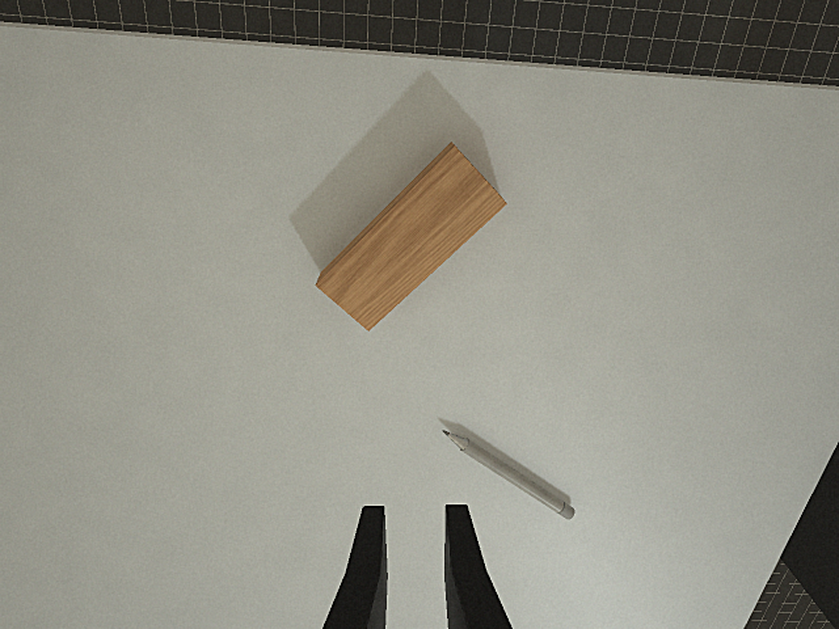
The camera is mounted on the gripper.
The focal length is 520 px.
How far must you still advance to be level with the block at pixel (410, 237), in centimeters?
19.1 centimeters forward.
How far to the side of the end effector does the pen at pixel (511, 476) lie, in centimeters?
Estimate: 7.2 centimeters to the right.
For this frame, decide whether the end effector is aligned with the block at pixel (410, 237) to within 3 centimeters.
yes
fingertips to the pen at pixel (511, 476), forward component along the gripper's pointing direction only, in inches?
8.1 inches in the pointing direction.
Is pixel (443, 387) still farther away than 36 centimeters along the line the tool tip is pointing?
no
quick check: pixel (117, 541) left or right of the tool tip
left
